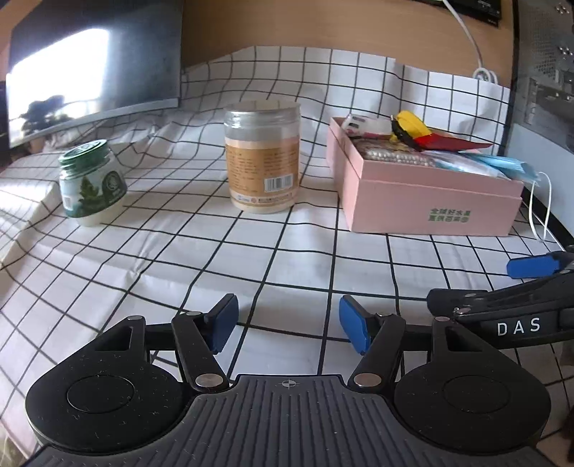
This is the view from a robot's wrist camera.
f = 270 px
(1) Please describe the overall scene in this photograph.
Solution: A table covered with a white cloth bearing a dark grid pattern holds two lidded cylindrical containers and a pink box filled with assorted packaged items. A screen stands at the back left, and a wooden-toned surface is visible behind the table. Black gripper parts with blue tips appear in the foreground.
(2) Camera-to-surface at (313, 208) range in inches? No need to be exact. Return JSON.
Solution: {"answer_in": 11}
(3) How far off is the orange label at (261, 157) from whoever took this picture in inches? No need to be exact. Return JSON.
Solution: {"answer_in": 9}
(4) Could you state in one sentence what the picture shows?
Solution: The picture shows a black gripper with blue tips in front of a cloth-covered table that holds containers, a filled box and a screen.
(5) the depth at the small green-lidded jar at (91, 183) in inches? No need to be exact. Return JSON.
Solution: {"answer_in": 9}
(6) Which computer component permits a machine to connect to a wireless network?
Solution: A Wi-Fi adapter.
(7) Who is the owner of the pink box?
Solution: The photo does not allow me to tell who owns it.
(8) i need the depth for the pink box at (430, 201)
Give it in inches. No need to be exact. Return JSON.
Solution: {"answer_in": 9}
